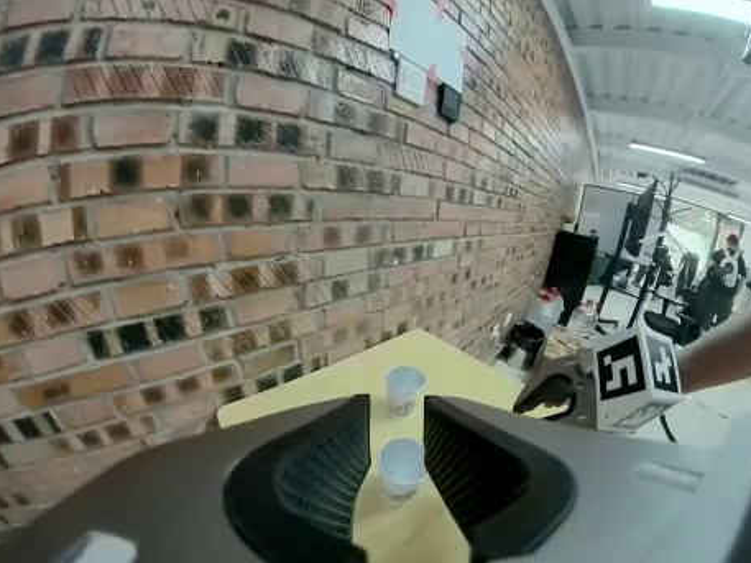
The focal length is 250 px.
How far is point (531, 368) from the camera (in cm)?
173.7
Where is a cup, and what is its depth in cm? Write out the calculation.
Location: (406, 381)
Opposite edges: (405, 366), (405, 414)
Size in pixels = 414 − 366 = 48 px
Real size ≈ 9.2 cm
Distance = focal length × real size ÷ size in pixels = 250 × 9.2 ÷ 48 = 47.9 cm
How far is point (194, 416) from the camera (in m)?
0.37
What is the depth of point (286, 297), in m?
0.46
